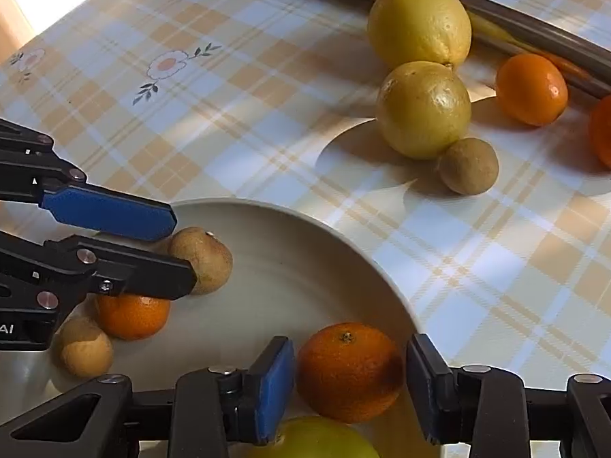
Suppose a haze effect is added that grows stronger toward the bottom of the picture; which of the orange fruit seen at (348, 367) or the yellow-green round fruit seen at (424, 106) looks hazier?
the orange fruit
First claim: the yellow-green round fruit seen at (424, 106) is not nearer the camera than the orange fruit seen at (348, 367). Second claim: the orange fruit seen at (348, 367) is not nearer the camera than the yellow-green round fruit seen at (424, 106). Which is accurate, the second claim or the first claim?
the first claim
